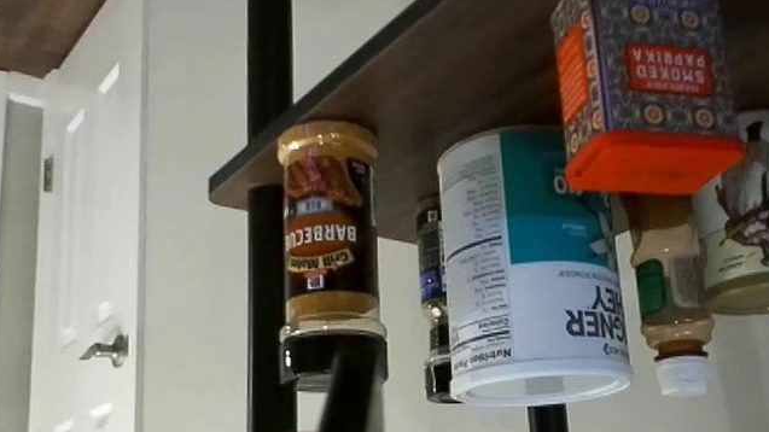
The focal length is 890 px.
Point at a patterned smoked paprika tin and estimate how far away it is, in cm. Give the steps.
Position in the image: (652, 138)
Endpoints: (561, 89), (726, 72)
Size in pixels = √((726 - 561)² + (89 - 72)²) = 166 px
True size ≈ 6.7 cm
Distance from the camera = focal length · true size / size in pixels = 890 · 6.7 / 166 = 35.9 cm
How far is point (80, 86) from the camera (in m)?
2.264
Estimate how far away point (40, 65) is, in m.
2.460
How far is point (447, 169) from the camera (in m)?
0.514
